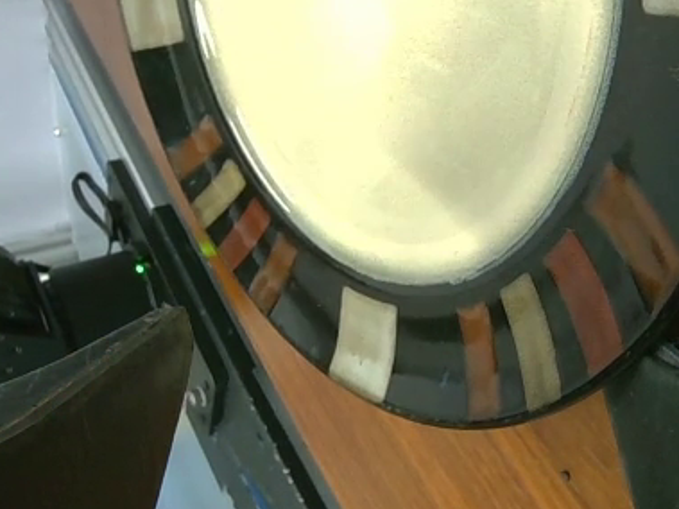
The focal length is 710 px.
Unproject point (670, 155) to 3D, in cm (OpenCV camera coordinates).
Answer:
(5.1, -1.5, 10.5)

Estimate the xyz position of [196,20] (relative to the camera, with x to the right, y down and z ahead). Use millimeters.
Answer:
(-49, -80, 244)

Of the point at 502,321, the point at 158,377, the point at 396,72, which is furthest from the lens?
the point at 396,72

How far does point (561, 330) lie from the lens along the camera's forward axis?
13.5 cm

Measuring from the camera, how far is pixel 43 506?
3.67 inches

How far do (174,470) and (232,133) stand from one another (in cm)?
45.0

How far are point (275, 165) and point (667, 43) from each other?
0.498 ft

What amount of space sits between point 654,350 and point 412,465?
0.494 ft

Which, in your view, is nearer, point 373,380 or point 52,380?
point 52,380

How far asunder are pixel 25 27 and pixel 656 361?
0.635m

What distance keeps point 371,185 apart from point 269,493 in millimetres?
254

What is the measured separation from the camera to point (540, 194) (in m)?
0.144

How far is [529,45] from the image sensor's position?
0.452ft

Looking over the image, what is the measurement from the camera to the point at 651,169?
0.360 feet

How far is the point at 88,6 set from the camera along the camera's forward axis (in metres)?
0.505

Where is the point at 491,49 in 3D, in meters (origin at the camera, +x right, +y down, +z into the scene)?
(0.032, -0.044, 0.146)

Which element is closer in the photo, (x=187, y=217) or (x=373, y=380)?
(x=373, y=380)

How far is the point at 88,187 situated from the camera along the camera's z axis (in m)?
0.528

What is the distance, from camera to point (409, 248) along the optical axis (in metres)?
0.186

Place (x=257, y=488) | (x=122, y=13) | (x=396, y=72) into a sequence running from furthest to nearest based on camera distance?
(x=257, y=488), (x=122, y=13), (x=396, y=72)

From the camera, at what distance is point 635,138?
113 millimetres

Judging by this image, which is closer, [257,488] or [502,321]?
[502,321]

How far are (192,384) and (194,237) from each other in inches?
3.84
